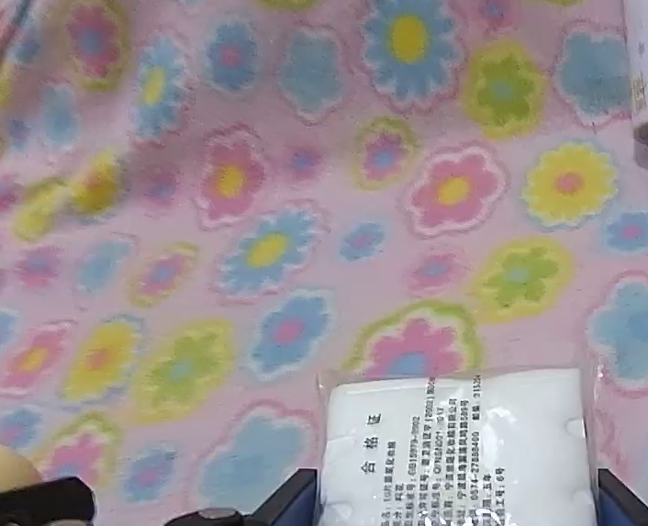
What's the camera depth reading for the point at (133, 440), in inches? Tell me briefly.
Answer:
Its depth is about 13.1 inches.
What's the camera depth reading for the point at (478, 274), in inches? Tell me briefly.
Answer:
Its depth is about 12.8 inches.
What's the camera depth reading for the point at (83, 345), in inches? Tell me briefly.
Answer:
Its depth is about 16.2 inches.
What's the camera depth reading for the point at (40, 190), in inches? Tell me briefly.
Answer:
Its depth is about 21.2 inches.
